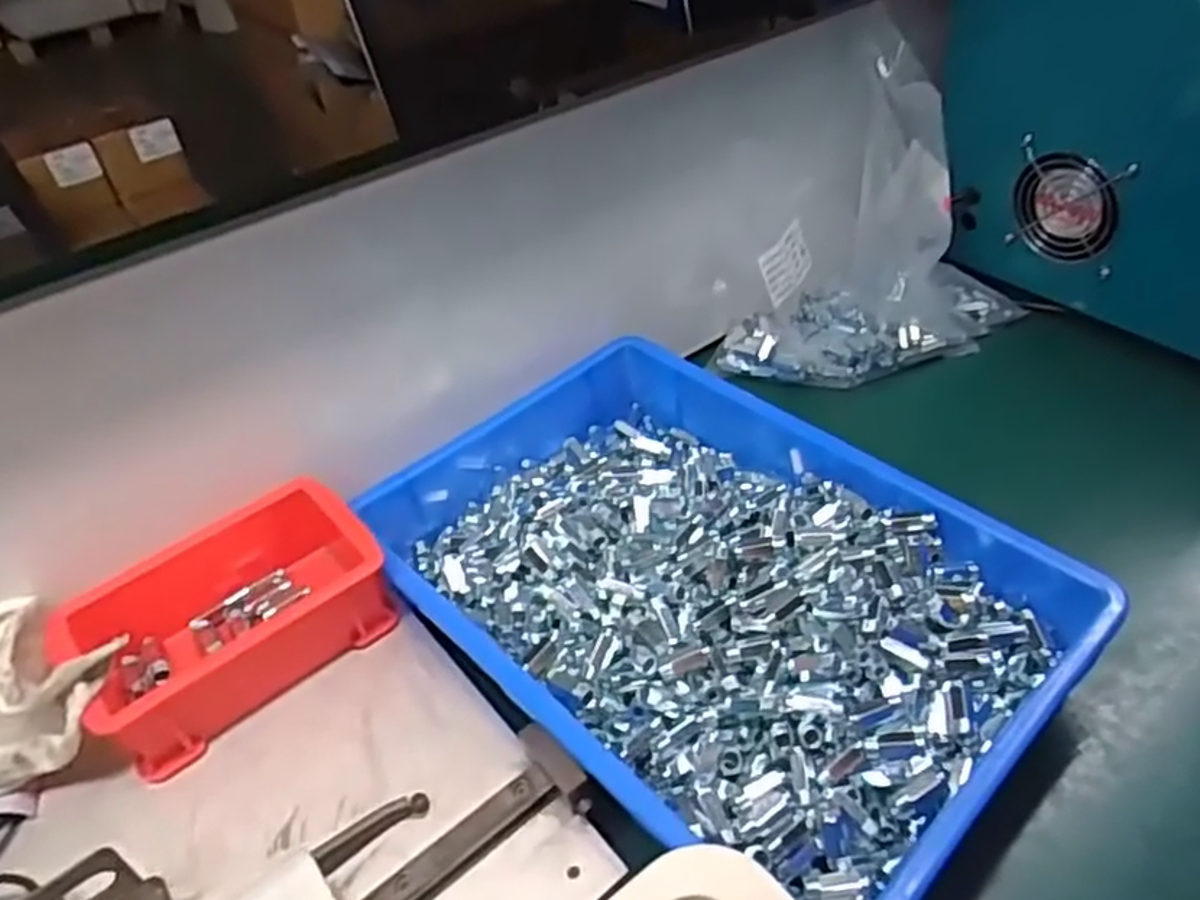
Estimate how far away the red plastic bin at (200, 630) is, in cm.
48.2
